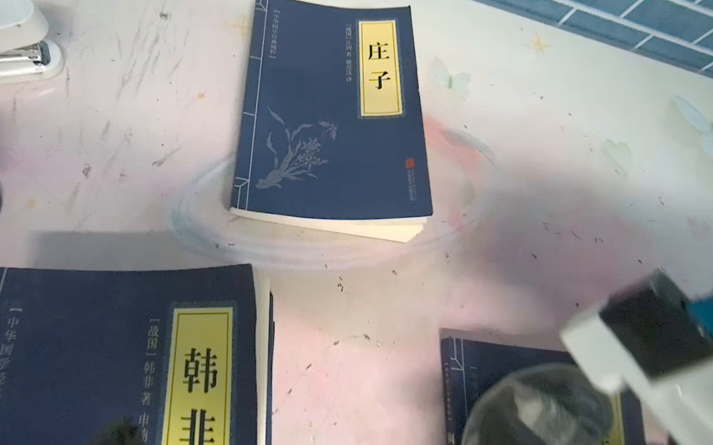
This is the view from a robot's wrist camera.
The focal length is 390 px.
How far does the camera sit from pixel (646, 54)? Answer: 21.9 inches
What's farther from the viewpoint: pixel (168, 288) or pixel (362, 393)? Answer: pixel (362, 393)
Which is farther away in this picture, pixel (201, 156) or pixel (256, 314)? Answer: pixel (201, 156)
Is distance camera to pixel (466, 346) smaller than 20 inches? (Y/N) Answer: Y
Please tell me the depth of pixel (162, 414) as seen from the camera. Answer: 5.9 inches
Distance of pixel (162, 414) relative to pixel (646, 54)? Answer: 26.5 inches
